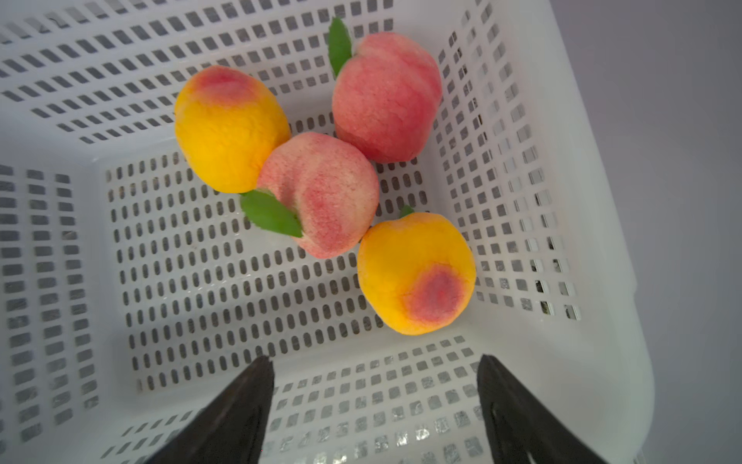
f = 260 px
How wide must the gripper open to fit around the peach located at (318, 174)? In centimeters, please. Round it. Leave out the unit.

5

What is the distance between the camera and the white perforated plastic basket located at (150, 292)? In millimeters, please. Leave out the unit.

209

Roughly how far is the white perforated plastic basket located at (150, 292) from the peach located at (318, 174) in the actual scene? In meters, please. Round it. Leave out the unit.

0.18

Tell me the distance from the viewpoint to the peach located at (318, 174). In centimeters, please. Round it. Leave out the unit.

14

